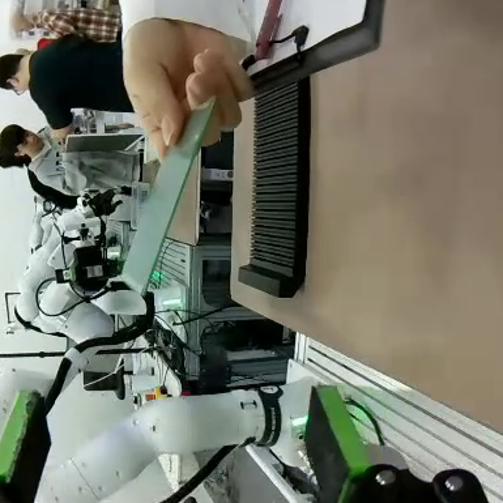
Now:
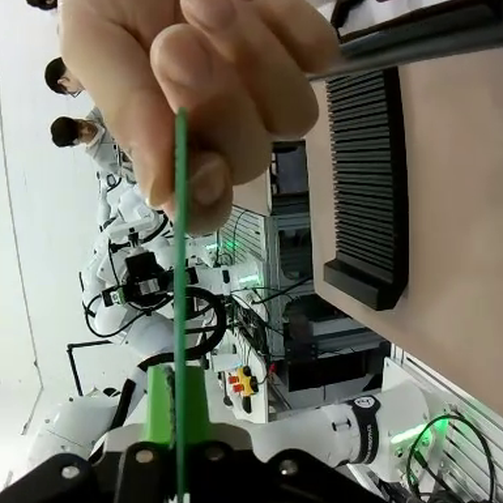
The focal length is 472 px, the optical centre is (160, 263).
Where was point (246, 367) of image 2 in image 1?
[162, 387]
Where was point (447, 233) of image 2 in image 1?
[336, 234]
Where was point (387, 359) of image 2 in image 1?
[290, 361]
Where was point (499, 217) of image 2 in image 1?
[373, 218]
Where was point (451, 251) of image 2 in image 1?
[338, 248]
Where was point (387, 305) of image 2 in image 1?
[287, 293]
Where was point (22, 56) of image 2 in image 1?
out of view
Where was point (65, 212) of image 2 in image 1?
out of view
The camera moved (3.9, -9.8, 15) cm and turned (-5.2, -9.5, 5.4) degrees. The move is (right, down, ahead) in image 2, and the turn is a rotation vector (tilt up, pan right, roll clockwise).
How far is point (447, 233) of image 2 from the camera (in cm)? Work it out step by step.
Same point in image 1: (336, 234)
Lens distortion: too large to triangulate
Estimated depth ≈ 46.9 cm
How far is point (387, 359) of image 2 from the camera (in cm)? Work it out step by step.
Same point in image 1: (290, 361)
Lens distortion: too large to triangulate
Estimated depth ≈ 87.5 cm
